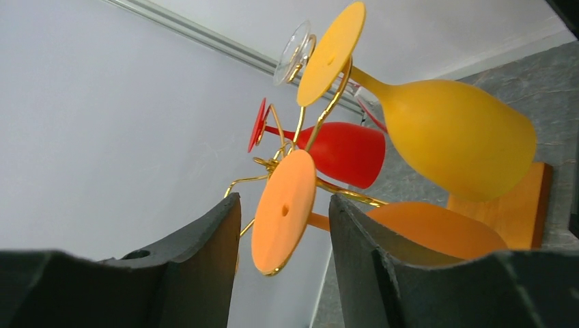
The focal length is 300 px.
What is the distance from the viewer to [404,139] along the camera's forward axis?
0.221 meters

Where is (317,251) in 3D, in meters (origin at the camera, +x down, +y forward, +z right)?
(0.227, 0.777, 0.078)

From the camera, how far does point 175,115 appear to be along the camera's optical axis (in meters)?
0.681

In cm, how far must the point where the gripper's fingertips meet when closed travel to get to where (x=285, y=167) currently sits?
4.8

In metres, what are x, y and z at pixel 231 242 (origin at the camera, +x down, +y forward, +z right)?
(0.031, 0.117, -0.023)

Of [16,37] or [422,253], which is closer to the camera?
[422,253]

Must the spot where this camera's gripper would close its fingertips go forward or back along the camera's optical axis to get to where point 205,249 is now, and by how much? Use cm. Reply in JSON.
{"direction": "back", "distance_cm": 6.7}

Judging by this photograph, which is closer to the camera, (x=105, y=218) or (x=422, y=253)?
(x=422, y=253)

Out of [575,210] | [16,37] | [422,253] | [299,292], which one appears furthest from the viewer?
[299,292]

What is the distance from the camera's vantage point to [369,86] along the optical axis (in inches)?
8.26

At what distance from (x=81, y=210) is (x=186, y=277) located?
0.682 m

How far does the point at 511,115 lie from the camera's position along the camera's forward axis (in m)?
0.215

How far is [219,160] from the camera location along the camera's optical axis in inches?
28.21

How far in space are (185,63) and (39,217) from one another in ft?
1.441

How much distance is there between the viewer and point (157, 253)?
7.5 cm

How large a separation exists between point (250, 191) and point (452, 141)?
58.3cm

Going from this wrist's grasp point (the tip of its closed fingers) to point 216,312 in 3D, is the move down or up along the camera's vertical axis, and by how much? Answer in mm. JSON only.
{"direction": "down", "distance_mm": 30}

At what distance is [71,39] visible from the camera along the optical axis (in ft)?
1.987

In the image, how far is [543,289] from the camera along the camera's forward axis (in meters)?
0.032

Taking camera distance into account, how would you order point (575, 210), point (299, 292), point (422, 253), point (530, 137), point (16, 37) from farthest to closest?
point (299, 292), point (16, 37), point (575, 210), point (530, 137), point (422, 253)

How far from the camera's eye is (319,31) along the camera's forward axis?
57.5 cm

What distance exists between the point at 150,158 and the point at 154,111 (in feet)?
0.356

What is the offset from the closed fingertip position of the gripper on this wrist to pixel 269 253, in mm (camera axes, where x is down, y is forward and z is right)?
(34, 19, -9)

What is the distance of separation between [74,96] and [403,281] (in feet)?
2.431

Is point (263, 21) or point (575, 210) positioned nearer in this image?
point (575, 210)

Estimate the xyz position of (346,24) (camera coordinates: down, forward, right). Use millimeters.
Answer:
(-90, 190, 38)

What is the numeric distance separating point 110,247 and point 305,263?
46.4 centimetres
